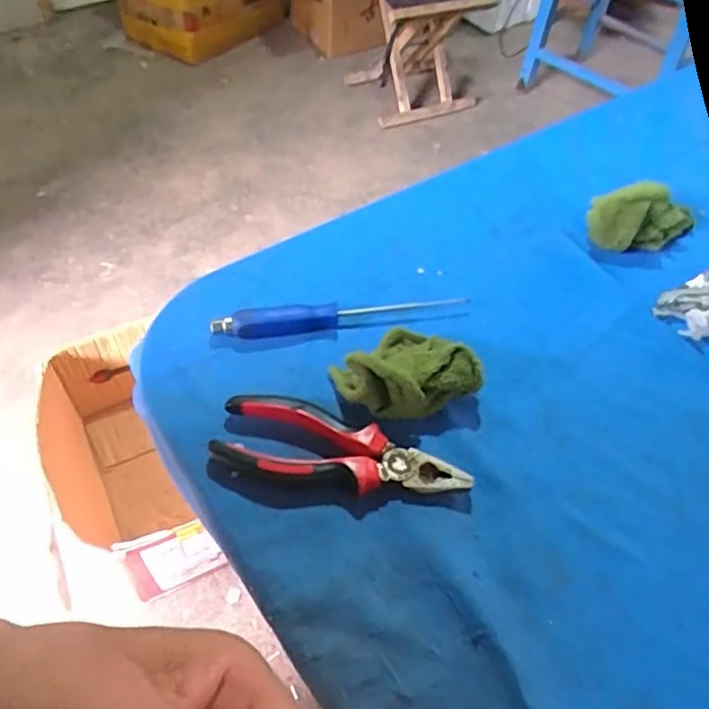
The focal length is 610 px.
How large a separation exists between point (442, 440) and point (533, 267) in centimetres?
19.2

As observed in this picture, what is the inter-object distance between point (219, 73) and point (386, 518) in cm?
205.3

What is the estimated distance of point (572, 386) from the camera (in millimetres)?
448

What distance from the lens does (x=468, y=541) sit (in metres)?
0.367

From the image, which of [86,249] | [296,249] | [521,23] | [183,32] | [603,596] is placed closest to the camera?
[603,596]

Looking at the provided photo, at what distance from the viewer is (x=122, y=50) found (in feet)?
6.655

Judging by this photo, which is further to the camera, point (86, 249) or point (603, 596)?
point (86, 249)

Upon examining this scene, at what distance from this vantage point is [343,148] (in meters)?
1.661

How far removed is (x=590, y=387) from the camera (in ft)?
1.470

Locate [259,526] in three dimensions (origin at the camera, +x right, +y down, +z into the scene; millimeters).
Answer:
(-57, 103, 368)

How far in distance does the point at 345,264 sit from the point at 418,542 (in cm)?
23.2

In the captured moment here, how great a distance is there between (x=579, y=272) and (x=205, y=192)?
47.59 inches

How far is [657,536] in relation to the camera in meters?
0.376

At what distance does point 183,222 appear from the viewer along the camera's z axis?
1443 millimetres

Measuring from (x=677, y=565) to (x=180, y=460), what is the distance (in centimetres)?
31.1

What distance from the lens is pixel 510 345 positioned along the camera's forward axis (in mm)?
469

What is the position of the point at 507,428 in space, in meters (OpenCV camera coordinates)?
(0.105, 0.051, 0.422)

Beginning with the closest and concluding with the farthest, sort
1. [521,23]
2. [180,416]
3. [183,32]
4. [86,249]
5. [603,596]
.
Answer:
[603,596] < [180,416] < [86,249] < [183,32] < [521,23]

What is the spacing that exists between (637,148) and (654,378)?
0.302m

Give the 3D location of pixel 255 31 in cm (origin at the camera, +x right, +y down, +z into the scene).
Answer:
(-32.0, -105.0, 198.8)

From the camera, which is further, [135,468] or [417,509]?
[135,468]

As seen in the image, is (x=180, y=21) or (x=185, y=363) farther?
(x=180, y=21)

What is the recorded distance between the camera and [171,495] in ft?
3.455
